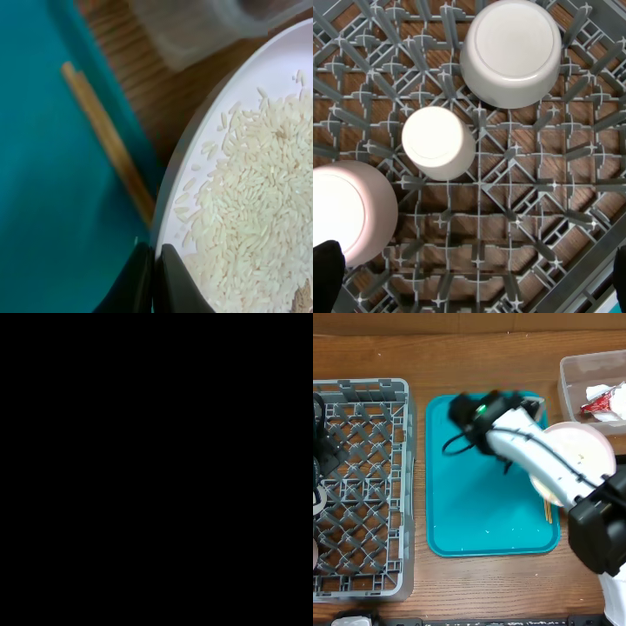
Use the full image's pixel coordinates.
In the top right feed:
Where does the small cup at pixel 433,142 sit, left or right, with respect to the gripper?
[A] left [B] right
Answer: A
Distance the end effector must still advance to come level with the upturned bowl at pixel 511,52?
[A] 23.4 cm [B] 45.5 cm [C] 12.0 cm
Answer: A
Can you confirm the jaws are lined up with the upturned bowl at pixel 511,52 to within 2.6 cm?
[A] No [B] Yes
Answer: A
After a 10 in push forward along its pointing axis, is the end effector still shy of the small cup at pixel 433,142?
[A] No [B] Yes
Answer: A
